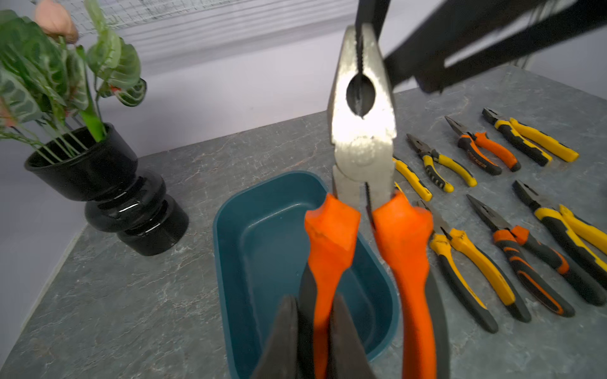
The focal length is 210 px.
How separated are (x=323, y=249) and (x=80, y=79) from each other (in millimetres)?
332

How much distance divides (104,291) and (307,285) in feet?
1.359

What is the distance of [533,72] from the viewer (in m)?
0.566

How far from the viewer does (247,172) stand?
46.3 centimetres

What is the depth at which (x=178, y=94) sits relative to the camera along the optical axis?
0.521 meters

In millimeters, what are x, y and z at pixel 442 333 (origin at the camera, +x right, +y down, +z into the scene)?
(47, 48, 74)

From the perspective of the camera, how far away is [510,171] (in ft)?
1.187

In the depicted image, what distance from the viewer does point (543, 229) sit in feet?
0.952

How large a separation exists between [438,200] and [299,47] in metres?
0.435

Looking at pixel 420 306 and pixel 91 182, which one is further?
pixel 91 182

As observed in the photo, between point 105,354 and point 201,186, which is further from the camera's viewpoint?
point 201,186

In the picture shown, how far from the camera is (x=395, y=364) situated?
0.221 m

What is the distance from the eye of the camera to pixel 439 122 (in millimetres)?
482

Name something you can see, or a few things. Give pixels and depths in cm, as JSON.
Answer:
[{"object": "orange-handled pliers", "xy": [361, 131], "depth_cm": 7.4}]

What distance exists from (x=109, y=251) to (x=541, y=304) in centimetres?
62.3

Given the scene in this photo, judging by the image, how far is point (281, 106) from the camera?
0.582m

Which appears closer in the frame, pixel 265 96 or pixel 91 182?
pixel 91 182

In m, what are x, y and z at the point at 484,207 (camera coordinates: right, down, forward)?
(0.263, 0.030, 0.315)
